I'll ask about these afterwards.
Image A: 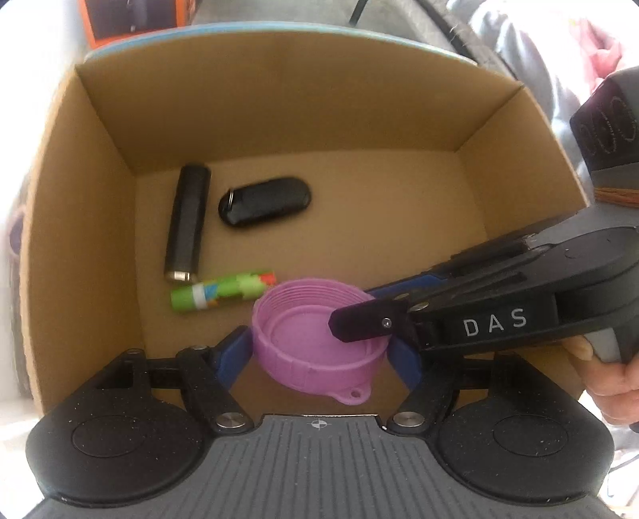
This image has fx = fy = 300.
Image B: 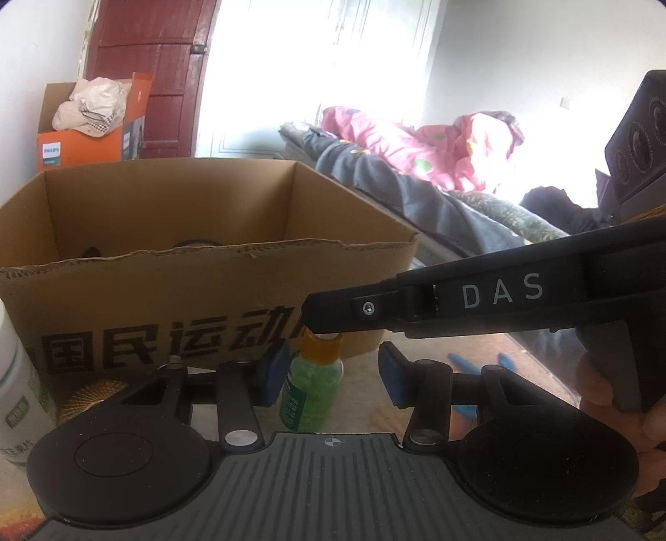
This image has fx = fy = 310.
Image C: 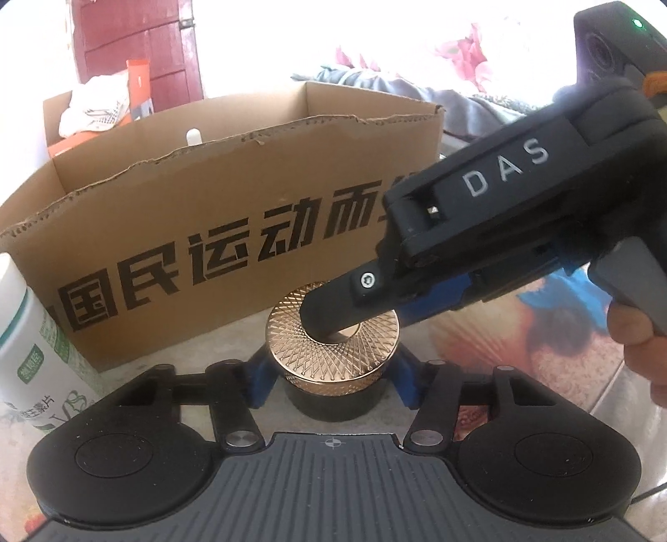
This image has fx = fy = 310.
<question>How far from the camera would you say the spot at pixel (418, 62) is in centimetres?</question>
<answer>Close to 70.5cm.</answer>
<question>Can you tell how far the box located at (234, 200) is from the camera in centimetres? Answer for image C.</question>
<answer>Roughly 13.7cm from the viewpoint.</answer>
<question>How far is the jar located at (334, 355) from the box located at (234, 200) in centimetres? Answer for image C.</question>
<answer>The distance is about 8.3cm.</answer>
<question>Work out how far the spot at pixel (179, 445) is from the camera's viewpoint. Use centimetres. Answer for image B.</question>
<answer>The depth is 5.2cm.</answer>
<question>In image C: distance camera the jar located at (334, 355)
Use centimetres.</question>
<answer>It's roughly 11.3cm from the lens.</answer>
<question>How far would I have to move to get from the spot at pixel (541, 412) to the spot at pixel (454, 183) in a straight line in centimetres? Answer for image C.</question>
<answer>Around 6.1cm.</answer>
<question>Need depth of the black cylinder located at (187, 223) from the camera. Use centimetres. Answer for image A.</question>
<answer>Depth: 16.3cm.</answer>
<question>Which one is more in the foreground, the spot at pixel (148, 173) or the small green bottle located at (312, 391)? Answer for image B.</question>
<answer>That's the small green bottle located at (312, 391).</answer>
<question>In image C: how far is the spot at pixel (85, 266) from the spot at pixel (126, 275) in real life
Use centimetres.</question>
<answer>About 2.2cm, straight-line.</answer>
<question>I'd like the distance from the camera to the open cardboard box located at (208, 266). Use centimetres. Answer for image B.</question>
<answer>Roughly 13.8cm.</answer>
